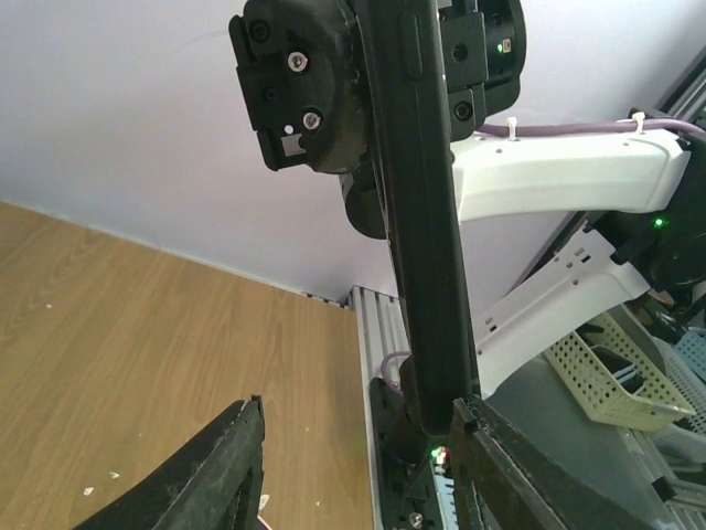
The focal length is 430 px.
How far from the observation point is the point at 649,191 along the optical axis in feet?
1.03

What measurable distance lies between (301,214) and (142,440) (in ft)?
1.29

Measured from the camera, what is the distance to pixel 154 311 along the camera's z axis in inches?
21.33

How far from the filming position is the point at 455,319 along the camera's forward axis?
0.09 meters

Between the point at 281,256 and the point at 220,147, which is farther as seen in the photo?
the point at 281,256

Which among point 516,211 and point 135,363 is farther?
point 135,363

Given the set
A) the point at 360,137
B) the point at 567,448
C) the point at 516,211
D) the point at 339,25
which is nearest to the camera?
the point at 339,25

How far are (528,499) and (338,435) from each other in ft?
1.61

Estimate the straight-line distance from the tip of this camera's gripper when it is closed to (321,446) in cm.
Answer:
43.3

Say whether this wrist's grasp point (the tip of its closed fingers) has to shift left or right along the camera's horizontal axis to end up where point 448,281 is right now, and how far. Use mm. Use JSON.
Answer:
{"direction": "right", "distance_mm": 19}

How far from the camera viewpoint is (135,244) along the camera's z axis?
0.62m

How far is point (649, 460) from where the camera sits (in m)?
0.73

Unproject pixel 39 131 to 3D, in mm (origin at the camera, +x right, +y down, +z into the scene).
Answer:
(-432, -190, 592)

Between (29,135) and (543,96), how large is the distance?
2.360 ft

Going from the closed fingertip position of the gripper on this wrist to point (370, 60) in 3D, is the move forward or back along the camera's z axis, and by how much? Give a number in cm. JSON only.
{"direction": "back", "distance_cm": 1.7}

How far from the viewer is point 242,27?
16.5cm

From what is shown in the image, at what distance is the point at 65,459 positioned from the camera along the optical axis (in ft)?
1.22

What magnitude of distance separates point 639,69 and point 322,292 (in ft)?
1.91

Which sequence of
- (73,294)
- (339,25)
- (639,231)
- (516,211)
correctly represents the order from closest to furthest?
(339,25) → (516,211) → (639,231) → (73,294)

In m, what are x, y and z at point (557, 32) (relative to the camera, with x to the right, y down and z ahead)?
(0.270, -0.310, 0.560)

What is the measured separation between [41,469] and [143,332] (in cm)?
17.8

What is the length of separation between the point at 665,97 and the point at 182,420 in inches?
30.19

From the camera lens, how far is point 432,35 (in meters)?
0.07

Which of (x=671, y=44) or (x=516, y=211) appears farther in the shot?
(x=671, y=44)

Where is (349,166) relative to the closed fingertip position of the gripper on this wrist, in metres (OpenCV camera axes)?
(-0.002, -0.074, 0.071)

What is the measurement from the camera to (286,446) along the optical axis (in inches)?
18.64

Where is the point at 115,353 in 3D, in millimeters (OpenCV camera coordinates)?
(-260, 93, 473)
